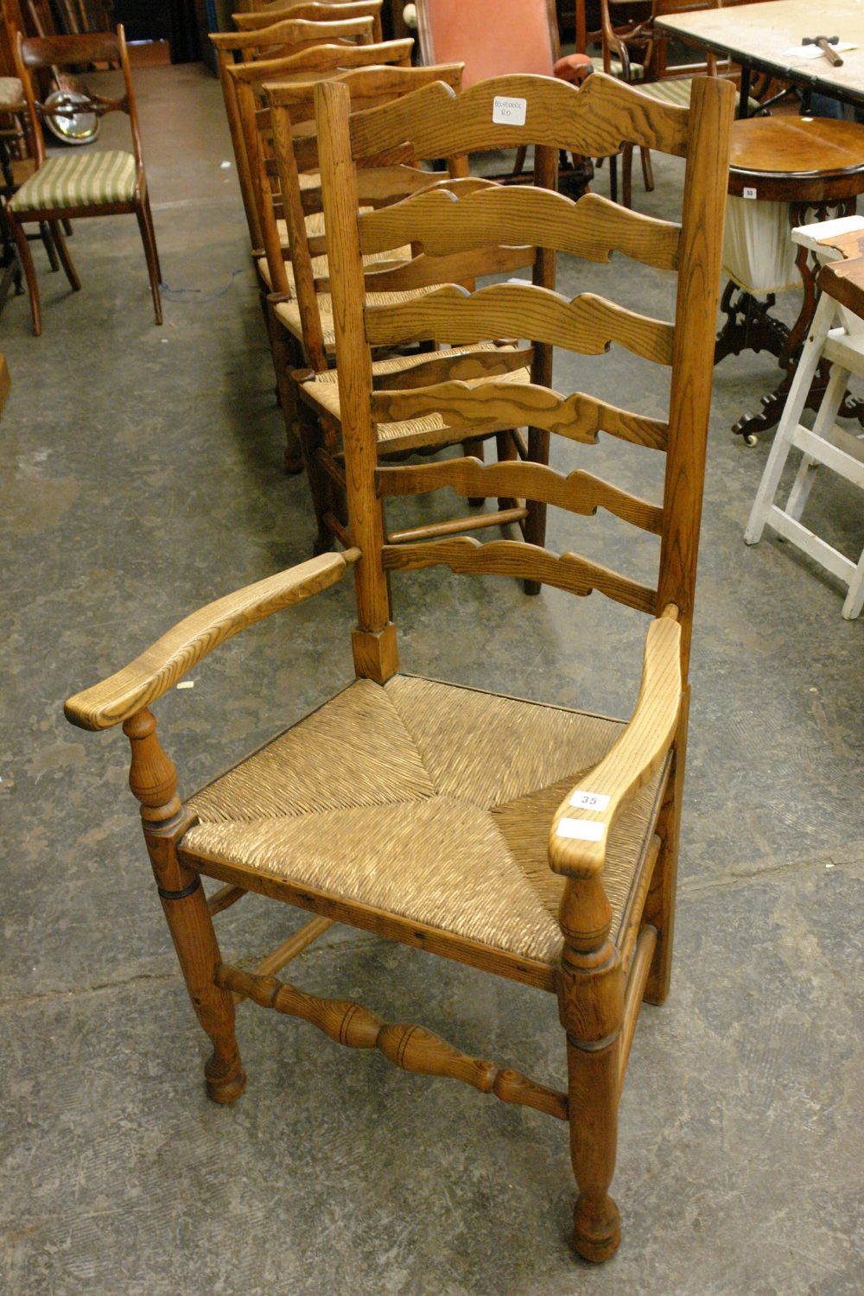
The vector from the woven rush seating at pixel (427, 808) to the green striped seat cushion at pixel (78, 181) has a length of 11 feet.
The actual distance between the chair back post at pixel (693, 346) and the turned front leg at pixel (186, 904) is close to 3 feet.
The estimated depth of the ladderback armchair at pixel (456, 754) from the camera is 7 feet.
